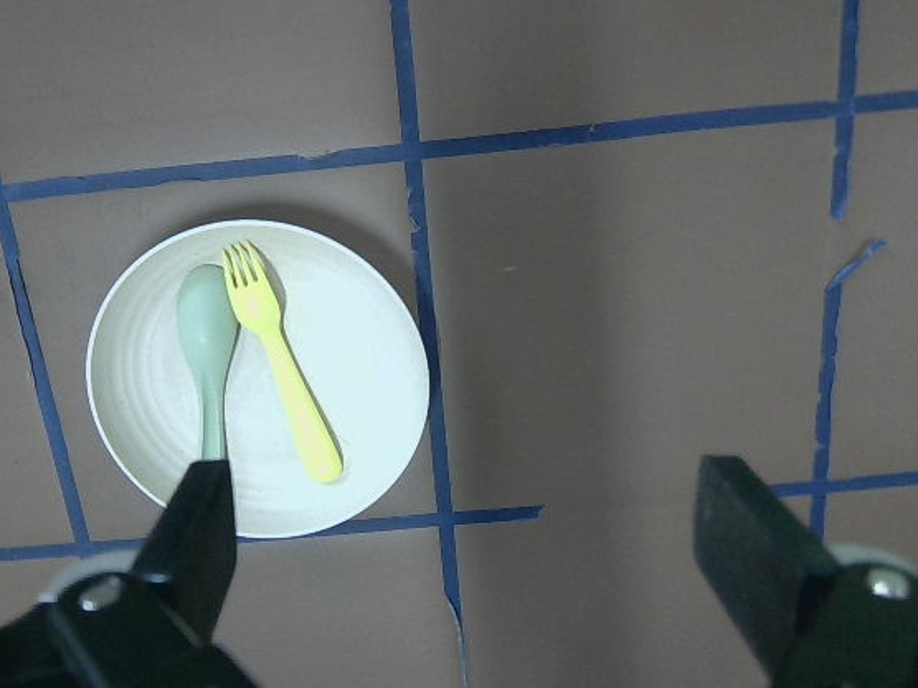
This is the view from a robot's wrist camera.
* **remaining TCP advance to the yellow fork:** 0.290 m
* **the yellow fork L-R distance from jaws:** 0.094 m left
